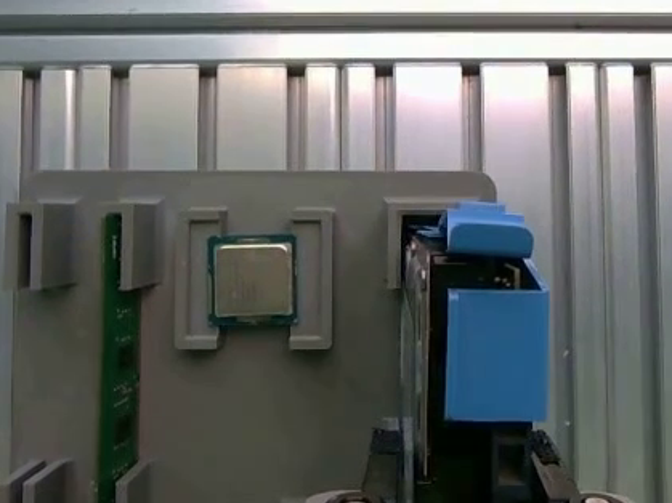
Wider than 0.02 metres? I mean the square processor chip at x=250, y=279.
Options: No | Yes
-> Yes
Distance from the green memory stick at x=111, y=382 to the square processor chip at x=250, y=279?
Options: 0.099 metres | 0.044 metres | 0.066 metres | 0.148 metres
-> 0.066 metres
